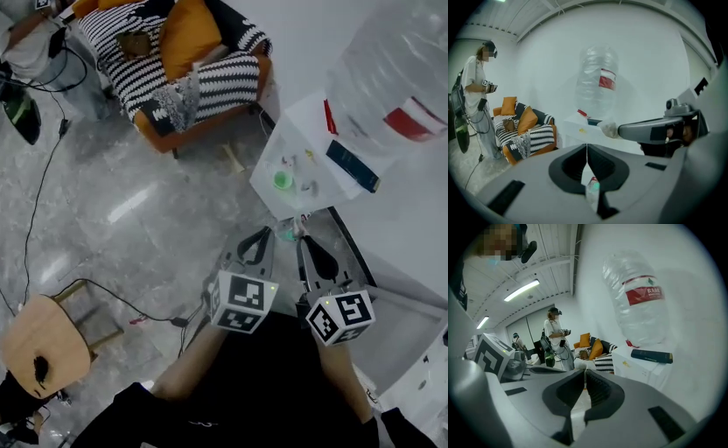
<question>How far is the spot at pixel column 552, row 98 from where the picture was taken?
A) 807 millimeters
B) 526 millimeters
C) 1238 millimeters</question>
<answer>A</answer>
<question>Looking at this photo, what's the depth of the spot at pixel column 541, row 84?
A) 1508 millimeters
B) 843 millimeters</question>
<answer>B</answer>
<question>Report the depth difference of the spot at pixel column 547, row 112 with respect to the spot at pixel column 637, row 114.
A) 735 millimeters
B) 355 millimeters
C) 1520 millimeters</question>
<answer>B</answer>
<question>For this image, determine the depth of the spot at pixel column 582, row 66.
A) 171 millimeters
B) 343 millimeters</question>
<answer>B</answer>
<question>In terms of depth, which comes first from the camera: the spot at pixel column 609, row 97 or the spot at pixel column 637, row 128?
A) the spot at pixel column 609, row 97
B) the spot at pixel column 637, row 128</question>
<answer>B</answer>
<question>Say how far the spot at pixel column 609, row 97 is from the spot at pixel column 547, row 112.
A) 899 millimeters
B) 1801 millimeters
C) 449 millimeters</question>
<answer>A</answer>
